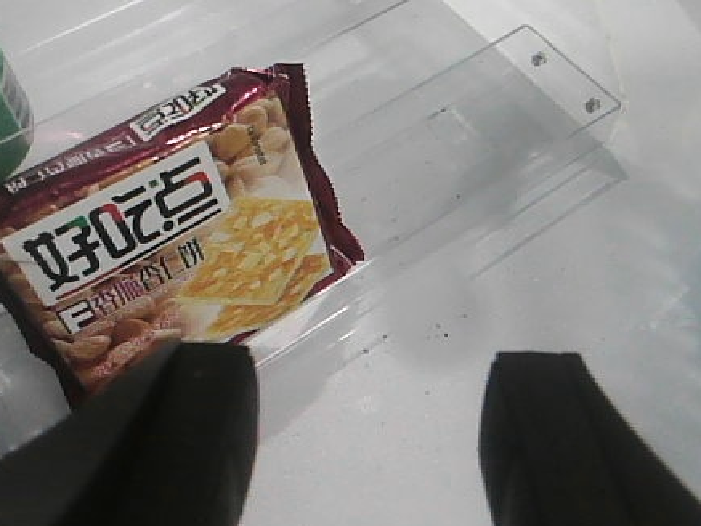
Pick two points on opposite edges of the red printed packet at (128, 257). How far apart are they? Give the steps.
Real size ~ 13.3 cm
Endpoints: (14, 315), (317, 164)
Size in the image = sqrt((317 - 14)**2 + (315 - 164)**2) = 339 px
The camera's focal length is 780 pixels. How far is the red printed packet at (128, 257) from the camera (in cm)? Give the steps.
Distance from the camera = focal length * real size / size in the image = 780 * 13.3 / 339 = 30.6 cm
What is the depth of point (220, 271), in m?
0.34
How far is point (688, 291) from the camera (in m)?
0.41
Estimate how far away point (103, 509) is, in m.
0.08
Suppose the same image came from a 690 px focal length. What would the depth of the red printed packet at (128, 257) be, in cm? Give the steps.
Distance from the camera = focal length * real size / size in the image = 690 * 13.3 / 339 = 27.1 cm
